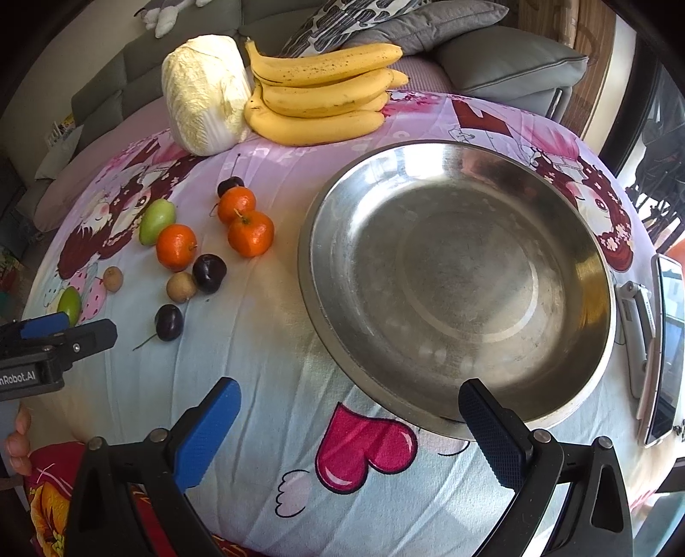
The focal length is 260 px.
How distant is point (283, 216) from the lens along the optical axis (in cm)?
21.0

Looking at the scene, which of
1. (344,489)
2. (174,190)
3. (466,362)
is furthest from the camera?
(174,190)

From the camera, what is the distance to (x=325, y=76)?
0.697 ft

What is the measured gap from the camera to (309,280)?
0.146 meters

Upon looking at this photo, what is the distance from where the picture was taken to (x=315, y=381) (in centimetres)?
14.7

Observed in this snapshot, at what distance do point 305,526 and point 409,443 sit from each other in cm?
7.9

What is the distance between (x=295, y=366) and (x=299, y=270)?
0.057 metres

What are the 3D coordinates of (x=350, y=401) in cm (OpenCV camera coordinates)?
(0.2, 5.5, 14.0)

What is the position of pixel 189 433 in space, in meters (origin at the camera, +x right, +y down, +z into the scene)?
(-0.050, 0.041, 0.064)

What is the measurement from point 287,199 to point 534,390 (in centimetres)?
24.3

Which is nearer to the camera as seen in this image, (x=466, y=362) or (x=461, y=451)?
(x=461, y=451)

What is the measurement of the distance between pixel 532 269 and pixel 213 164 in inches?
14.08

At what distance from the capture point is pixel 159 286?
19.3 centimetres

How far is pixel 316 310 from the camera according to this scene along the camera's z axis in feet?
0.451

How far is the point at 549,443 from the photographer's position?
55 mm

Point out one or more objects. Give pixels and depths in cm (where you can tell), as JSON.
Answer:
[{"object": "steel bowl", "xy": [343, 274], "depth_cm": 17.3}, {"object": "napa cabbage", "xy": [204, 94]}, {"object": "stand", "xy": [633, 342]}]

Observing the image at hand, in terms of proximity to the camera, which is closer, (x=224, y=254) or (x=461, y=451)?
(x=461, y=451)

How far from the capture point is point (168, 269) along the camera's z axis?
201 millimetres
